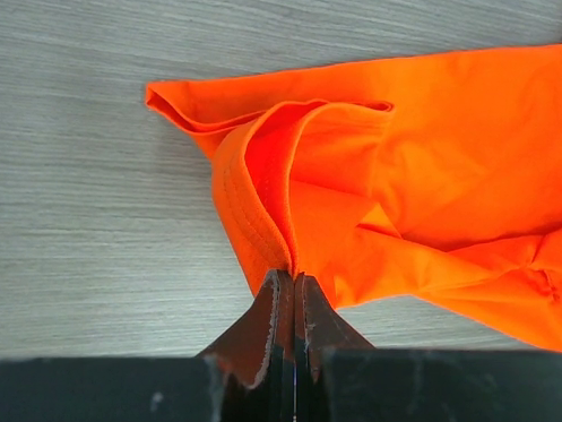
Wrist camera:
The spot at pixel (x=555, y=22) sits 36.9 centimetres from the camera.
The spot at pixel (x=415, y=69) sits 32.9 centimetres from the camera.
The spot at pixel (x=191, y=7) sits 28.3 centimetres from the camera.
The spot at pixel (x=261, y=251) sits 16.1 centimetres from the camera.
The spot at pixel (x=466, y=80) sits 34.3 centimetres from the camera.
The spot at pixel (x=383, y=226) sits 32.8 centimetres from the camera.
